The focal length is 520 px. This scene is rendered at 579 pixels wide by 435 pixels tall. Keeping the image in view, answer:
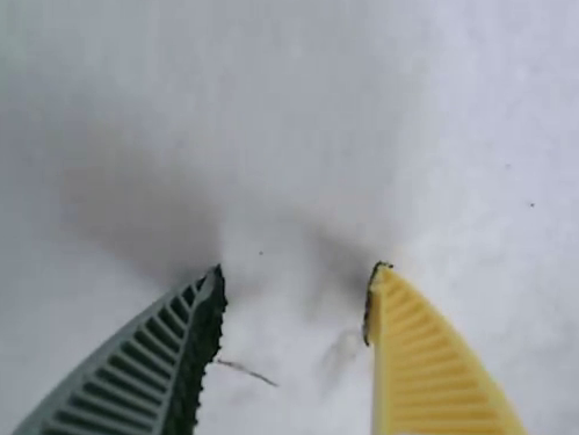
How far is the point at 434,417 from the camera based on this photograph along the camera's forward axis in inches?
3.26

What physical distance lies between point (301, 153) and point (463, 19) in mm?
52

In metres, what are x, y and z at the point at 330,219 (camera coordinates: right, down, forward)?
(0.011, 0.001, 0.140)

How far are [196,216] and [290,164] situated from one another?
0.093ft

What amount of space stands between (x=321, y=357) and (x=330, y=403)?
0.048 ft

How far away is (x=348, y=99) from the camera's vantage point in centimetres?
13.3

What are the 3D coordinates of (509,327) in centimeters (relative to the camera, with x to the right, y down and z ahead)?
(6.2, 3.1, 15.3)

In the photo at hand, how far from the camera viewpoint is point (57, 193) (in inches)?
5.18

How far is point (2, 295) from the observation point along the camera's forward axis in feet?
0.448

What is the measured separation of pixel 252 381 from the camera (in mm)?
150

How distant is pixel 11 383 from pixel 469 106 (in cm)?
14.4

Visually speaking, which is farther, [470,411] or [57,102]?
[57,102]

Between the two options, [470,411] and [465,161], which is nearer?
[470,411]

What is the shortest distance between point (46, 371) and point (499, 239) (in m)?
0.130

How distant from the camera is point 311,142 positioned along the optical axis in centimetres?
13.5

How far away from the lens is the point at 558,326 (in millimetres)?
154

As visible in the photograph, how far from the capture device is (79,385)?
3.42 inches

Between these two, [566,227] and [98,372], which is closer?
[98,372]

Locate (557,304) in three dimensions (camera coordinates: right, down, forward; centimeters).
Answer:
(7.6, 2.4, 15.3)

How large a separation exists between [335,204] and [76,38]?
77mm

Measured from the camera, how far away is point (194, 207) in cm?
13.6
